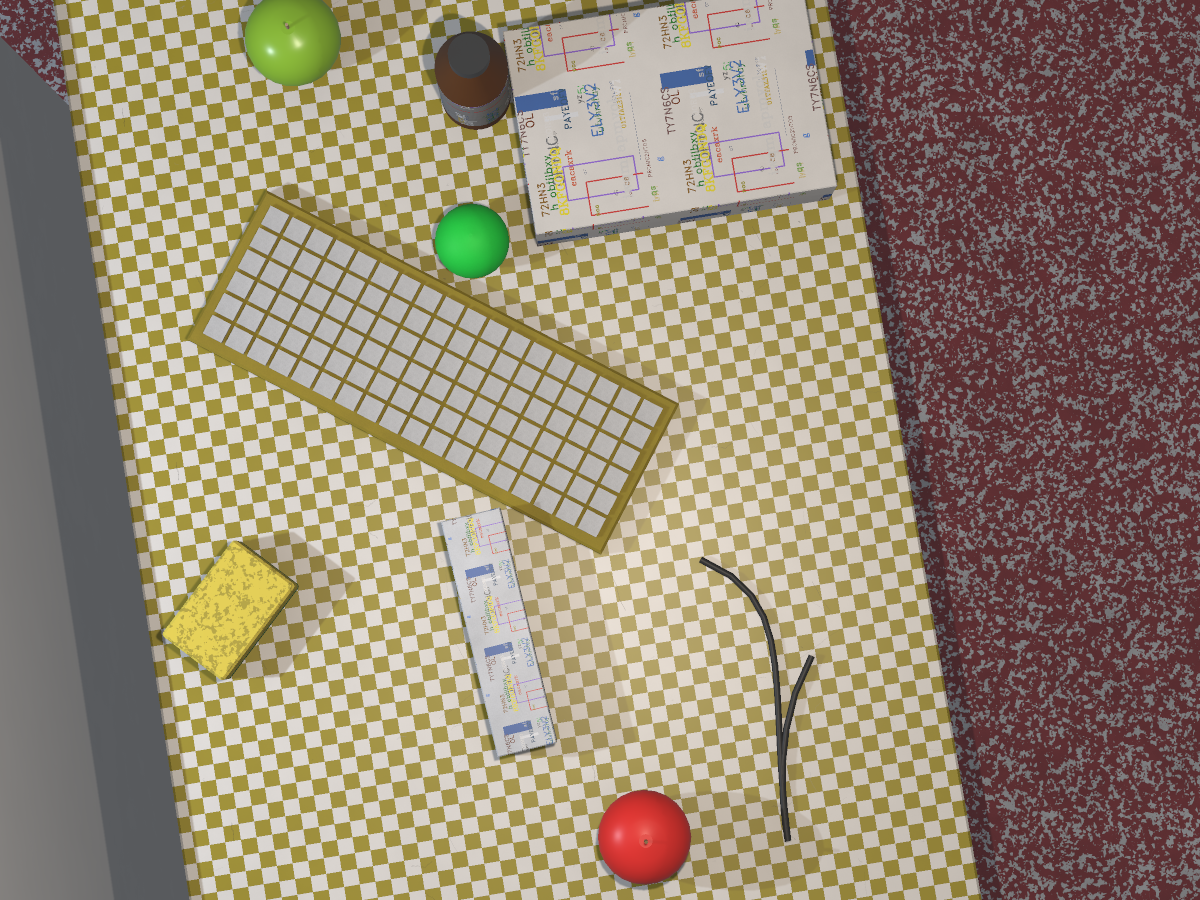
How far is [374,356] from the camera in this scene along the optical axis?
1.886 m

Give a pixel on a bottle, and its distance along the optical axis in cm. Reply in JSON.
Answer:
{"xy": [473, 80], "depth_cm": 179.3}

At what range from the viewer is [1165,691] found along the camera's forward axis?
278.6 centimetres

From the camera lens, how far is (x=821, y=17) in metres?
1.924

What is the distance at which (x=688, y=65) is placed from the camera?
6.096ft

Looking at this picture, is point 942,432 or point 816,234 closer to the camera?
point 816,234

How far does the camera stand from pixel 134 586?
2668 millimetres

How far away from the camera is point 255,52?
1.863 metres

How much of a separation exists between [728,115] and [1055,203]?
1055 mm

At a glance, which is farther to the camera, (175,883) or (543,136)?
(175,883)

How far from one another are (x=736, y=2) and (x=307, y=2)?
0.324m

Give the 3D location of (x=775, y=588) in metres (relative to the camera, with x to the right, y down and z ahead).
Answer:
(0.135, 0.106, 1.894)

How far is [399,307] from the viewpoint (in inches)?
74.34

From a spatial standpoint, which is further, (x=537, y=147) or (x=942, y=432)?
(x=942, y=432)

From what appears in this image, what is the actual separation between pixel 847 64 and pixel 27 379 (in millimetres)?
1052

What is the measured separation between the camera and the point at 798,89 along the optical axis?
1858 mm

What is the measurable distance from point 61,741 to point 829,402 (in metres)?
0.764

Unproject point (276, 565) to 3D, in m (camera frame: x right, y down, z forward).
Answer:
(-0.248, 0.089, 1.891)

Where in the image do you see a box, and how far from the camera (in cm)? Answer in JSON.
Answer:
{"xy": [668, 116], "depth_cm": 185.5}
